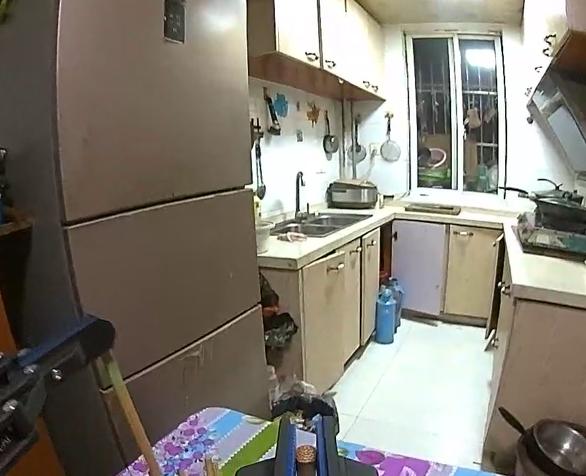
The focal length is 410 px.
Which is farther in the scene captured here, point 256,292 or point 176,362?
point 256,292

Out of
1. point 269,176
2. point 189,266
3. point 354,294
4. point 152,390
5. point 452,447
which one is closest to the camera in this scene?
point 152,390

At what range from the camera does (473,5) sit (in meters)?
2.307

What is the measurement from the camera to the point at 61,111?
637mm

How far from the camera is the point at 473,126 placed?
2964mm

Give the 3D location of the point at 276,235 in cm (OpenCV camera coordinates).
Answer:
(-8.3, -1.6, 205.8)

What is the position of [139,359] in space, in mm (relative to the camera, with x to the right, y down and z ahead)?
(-339, 254, 812)

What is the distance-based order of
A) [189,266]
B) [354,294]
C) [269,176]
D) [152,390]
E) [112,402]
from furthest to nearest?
[269,176]
[354,294]
[189,266]
[152,390]
[112,402]

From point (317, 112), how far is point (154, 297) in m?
2.323

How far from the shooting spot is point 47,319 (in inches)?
32.11

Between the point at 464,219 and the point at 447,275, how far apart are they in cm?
40.9

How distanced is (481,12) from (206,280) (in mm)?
2752

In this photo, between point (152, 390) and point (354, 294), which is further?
point (354, 294)

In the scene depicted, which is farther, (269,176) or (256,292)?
(269,176)

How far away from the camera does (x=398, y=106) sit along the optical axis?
10.093 ft

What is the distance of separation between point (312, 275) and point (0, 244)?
1185 mm

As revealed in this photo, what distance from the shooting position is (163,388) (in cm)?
86.5

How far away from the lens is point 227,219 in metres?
1.047

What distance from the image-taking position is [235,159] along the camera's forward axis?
106.3cm

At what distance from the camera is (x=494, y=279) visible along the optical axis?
243.2 cm

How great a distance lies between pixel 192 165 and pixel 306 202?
5.951 ft

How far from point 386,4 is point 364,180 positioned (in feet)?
4.748

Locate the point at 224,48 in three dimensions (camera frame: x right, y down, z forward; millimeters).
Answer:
(-177, -507, 981)
